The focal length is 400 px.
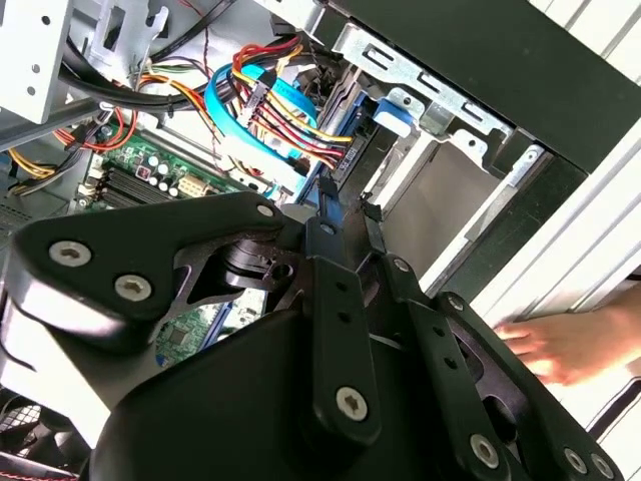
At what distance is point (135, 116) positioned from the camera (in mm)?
304

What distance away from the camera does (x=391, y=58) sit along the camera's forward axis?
0.502ft

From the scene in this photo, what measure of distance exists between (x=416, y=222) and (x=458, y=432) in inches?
9.40

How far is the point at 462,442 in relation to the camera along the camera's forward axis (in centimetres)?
6.6

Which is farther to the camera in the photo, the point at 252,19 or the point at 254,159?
the point at 252,19

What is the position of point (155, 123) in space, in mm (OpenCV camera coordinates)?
(-133, -93, 321)

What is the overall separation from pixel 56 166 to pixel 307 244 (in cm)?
29.9

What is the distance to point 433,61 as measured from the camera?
0.490 ft

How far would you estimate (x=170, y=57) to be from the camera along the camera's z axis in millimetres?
298

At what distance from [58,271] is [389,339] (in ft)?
0.245

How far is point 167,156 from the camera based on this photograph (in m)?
0.329

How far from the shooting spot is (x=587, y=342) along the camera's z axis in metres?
0.397

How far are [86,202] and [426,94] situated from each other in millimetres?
313

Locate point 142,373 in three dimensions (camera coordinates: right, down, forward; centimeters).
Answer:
(-3.0, 2.3, 6.7)

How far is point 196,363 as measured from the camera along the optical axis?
0.067m

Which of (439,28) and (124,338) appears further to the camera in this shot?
(439,28)

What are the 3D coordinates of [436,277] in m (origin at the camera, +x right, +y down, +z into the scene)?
(0.059, 0.020, 0.201)

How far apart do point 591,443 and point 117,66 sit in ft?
0.988

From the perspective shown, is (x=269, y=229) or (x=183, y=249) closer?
(x=183, y=249)

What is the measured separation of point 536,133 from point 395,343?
0.118 m

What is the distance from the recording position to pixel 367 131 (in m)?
0.183

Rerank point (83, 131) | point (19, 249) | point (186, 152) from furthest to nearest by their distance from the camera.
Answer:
point (186, 152) → point (83, 131) → point (19, 249)

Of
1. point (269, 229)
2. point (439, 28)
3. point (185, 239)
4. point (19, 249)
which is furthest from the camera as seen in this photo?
point (439, 28)
